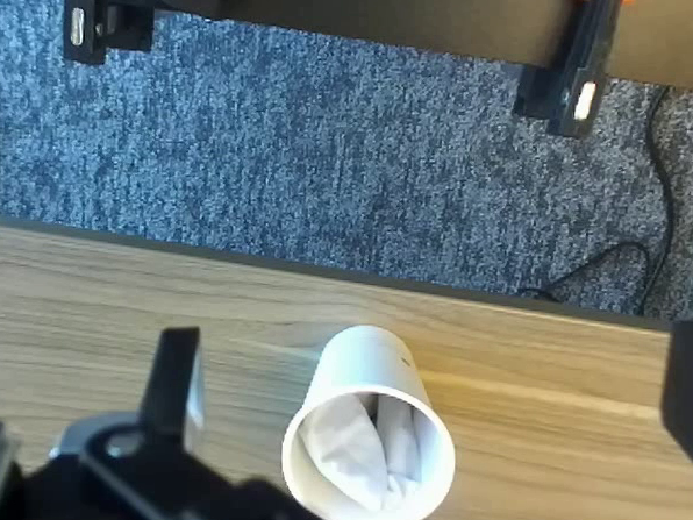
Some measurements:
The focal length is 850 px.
Operator: What distance separates the white paper cup at pixel (369,454) from the camera in millimetres? A rough figure will do. Just the number.
Robot: 470
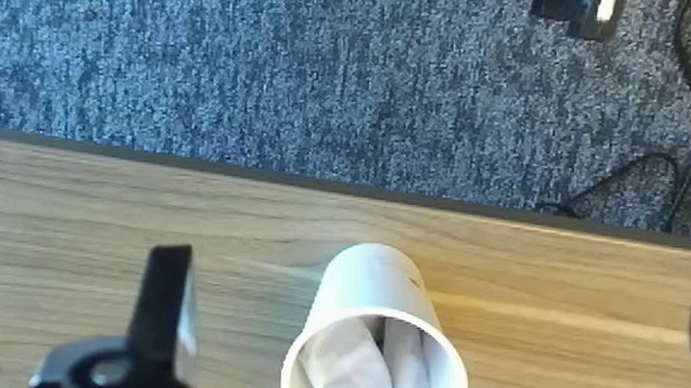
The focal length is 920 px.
Operator: What distance separates the white paper cup at pixel (377,369) from the camera in millimetres? A rough figure will do. Just the number.
Robot: 477
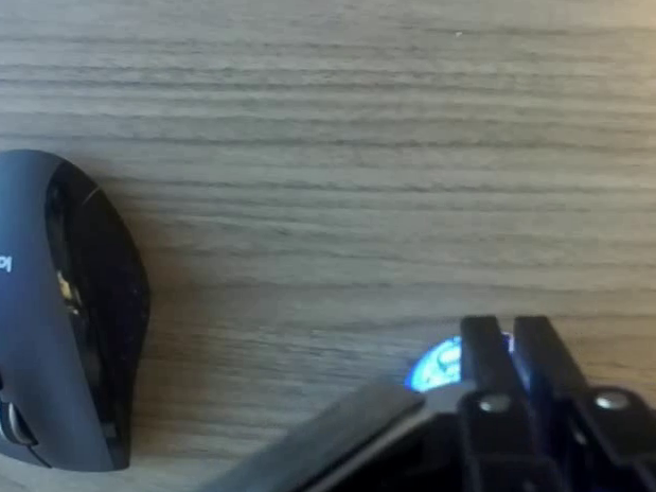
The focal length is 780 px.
Operator: What distance separates the Logitech mouse at pixel (7,303) from the camera in millimetres? A rough figure will do. Just the number.
Robot: 233
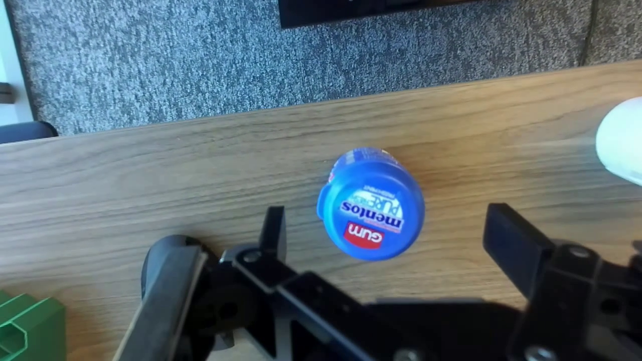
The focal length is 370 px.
Operator: What distance separates the bottle at pixel (371,216) from the camera in millimetres? A rough figure will do. Just the number.
Robot: 190
